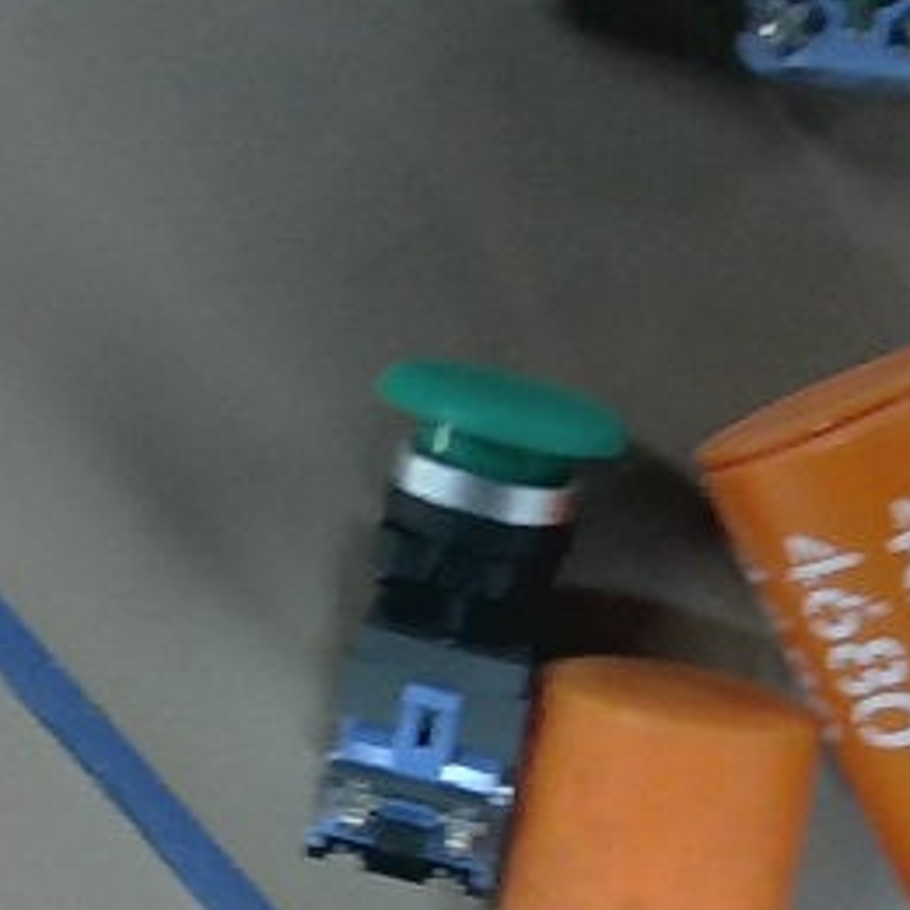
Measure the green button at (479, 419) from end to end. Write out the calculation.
Real size: about 3.6 cm
Edge pixels: (380, 391), (612, 457)
Size in pixels = sqrt((612 - 380)^2 + (457 - 391)^2) = 241 px
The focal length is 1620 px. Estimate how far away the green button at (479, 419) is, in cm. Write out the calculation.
Distance from the camera = focal length * real size / size in pixels = 1620 * 3.6 / 241 = 24.2 cm
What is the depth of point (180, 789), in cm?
26.5
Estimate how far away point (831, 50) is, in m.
0.22
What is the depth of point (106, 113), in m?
0.25
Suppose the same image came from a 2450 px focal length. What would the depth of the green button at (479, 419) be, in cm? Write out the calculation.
Distance from the camera = focal length * real size / size in pixels = 2450 * 3.6 / 241 = 36.6 cm
